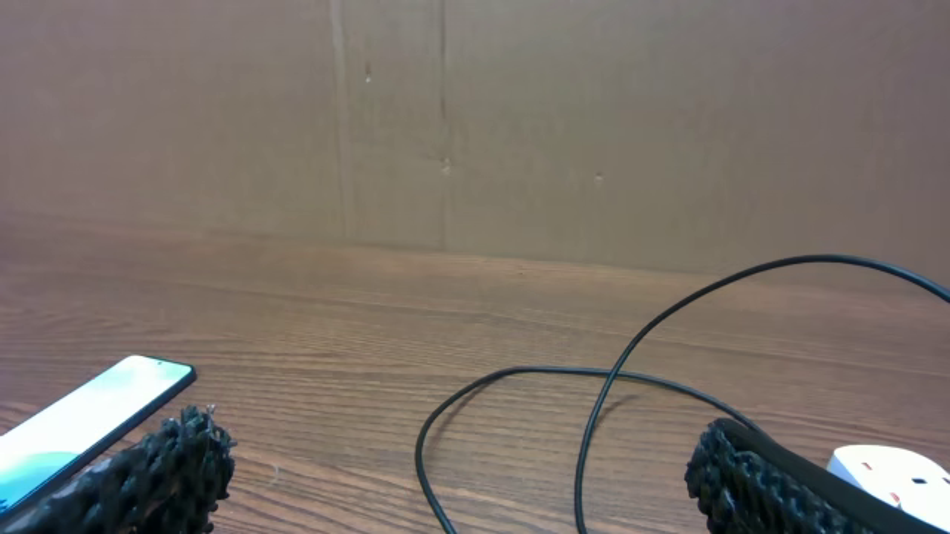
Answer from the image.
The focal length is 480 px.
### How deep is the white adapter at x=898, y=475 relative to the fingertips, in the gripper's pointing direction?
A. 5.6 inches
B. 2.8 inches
A

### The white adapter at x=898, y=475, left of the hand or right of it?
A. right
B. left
A

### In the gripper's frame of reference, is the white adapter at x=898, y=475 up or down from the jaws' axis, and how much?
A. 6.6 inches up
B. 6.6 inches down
B

